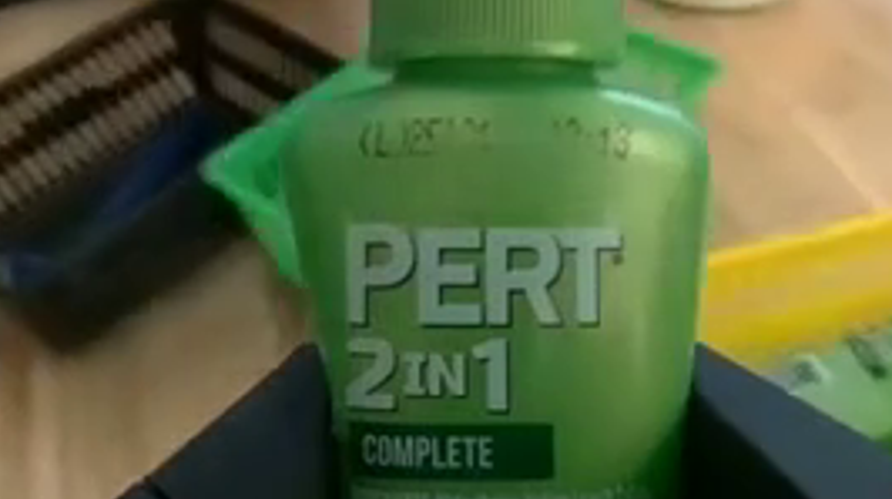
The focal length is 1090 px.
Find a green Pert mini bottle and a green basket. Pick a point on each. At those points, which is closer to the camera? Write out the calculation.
Green Pert mini bottle: pixel (494, 179), depth ≈ 8.4 cm
Green basket: pixel (233, 165), depth ≈ 37.2 cm
Compare the depths: 8.4 < 37.2
Closer: green Pert mini bottle
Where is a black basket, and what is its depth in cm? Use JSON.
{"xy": [38, 179], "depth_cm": 44.5}
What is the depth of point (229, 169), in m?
0.371
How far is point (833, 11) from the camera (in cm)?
48.8
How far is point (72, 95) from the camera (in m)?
0.453
